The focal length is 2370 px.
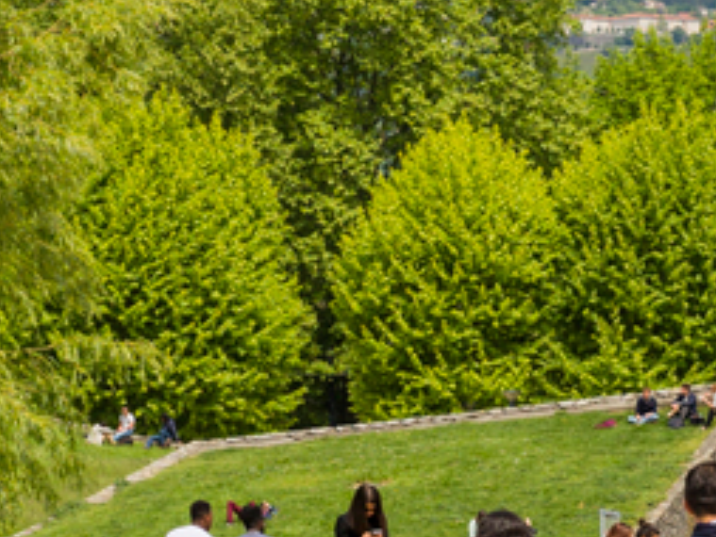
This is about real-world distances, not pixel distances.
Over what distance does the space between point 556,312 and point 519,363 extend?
1.89 m

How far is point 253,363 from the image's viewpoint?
58551mm

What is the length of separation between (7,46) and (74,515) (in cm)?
2489

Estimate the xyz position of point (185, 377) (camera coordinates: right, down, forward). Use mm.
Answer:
(-4208, 2649, 57349)

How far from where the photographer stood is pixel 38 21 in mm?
21986

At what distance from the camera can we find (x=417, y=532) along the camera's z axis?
4165 centimetres

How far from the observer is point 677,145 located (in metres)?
60.7

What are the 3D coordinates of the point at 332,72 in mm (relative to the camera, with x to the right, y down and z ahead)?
(-764, -5616, 68228)

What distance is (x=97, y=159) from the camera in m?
21.6

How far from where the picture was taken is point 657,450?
1830 inches

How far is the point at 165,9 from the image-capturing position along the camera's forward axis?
22.3 m

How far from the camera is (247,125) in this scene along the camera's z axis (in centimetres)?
6557

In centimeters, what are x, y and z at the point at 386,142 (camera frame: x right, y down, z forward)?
(78, -362, 6871)

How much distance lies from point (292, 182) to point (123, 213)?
926 centimetres

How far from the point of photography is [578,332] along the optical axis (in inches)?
2360
